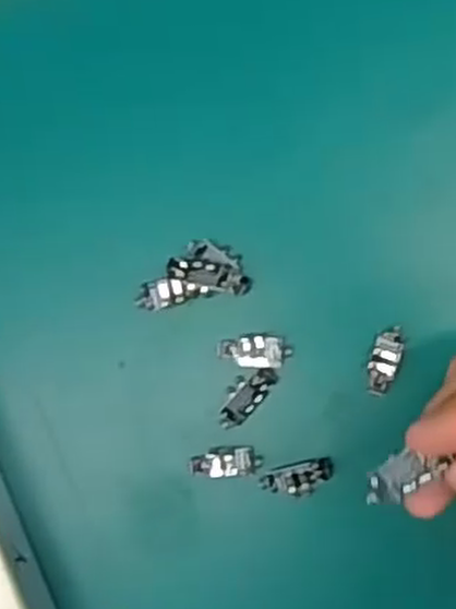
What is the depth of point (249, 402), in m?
0.315
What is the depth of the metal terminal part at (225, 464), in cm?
32.3
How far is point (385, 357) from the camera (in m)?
0.314
